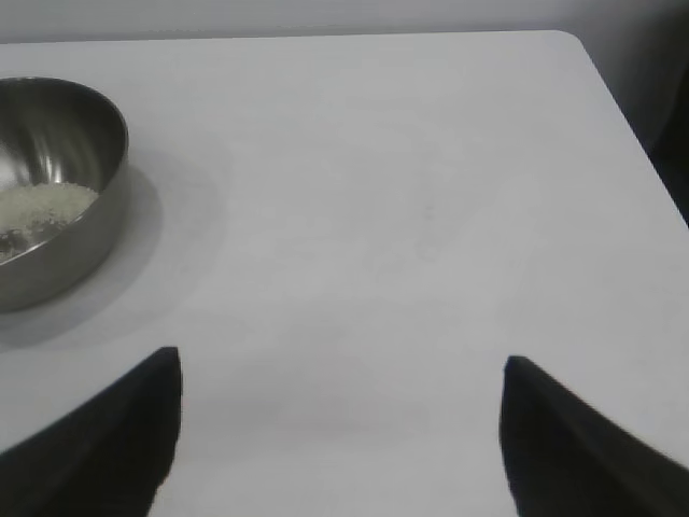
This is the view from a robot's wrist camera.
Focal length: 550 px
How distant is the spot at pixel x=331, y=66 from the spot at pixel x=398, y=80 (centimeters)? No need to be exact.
7 cm
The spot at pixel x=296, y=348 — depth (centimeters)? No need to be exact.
34 cm
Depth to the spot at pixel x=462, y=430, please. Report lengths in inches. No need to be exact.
12 in
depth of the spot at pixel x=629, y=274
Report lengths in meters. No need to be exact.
0.37 m
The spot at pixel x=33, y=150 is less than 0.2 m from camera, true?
No
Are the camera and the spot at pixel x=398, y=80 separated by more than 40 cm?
Yes
